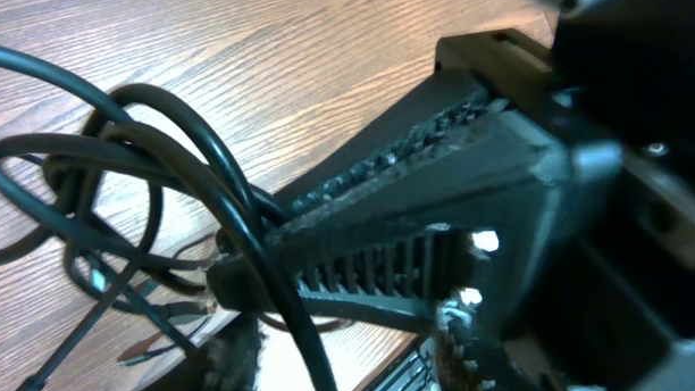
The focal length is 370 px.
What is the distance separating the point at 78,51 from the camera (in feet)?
1.307

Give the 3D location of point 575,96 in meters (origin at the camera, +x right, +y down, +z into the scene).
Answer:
(0.053, -0.023, 0.084)

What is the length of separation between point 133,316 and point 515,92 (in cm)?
43.6

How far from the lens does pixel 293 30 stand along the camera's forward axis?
1.686 feet

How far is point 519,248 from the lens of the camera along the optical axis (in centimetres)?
7.7

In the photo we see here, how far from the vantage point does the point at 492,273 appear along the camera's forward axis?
8.5cm

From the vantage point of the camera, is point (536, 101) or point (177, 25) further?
point (177, 25)

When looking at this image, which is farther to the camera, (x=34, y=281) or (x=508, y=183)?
(x=34, y=281)

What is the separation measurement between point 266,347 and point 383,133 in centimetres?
42.5

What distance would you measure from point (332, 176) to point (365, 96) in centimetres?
48.9

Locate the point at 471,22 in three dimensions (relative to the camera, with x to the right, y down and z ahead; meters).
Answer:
(0.230, -0.320, 0.676)

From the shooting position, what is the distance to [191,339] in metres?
0.414

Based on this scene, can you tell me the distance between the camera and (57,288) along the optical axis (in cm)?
36.7

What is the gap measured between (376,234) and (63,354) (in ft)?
1.384

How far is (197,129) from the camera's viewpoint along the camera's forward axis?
0.082m

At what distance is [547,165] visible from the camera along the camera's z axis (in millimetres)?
66

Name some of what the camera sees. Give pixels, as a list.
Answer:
- looped cables (136,188)

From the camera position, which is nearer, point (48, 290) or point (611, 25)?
point (611, 25)
